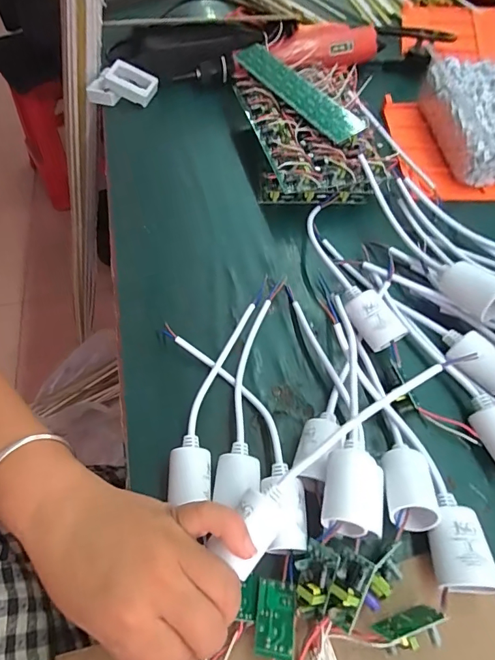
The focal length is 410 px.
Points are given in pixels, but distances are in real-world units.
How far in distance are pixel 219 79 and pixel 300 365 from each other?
422mm

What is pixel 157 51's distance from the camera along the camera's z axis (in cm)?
53.5

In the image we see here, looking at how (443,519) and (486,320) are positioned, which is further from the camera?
(486,320)

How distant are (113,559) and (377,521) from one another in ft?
0.521

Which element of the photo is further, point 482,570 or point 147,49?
point 147,49

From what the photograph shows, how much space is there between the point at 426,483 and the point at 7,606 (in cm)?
27.1

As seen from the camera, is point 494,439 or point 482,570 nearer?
point 482,570

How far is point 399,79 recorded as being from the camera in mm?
605

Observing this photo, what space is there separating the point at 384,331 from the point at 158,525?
8.49 inches

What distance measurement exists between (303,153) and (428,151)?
16.2 cm

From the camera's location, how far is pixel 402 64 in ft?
1.952

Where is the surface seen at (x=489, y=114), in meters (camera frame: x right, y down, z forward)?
(0.230, -0.211, 0.461)

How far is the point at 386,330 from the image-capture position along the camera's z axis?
33.5 centimetres

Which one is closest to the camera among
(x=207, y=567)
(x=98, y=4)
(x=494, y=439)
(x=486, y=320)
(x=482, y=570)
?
(x=207, y=567)

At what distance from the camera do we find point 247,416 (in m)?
0.321

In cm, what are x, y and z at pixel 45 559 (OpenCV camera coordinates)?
(-10.9, 12.3, 20.3)

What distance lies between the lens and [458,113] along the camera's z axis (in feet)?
1.503

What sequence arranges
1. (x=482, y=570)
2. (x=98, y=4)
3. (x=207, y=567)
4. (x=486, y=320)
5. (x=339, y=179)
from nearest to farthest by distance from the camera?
1. (x=207, y=567)
2. (x=482, y=570)
3. (x=486, y=320)
4. (x=339, y=179)
5. (x=98, y=4)

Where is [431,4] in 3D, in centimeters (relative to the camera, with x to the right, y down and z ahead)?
(25.6, -47.6, 67.4)

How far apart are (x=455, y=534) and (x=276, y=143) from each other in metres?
0.362

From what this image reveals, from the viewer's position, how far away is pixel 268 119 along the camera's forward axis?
0.457 meters

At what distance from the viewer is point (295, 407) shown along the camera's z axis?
326 mm

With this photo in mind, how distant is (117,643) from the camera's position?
187mm
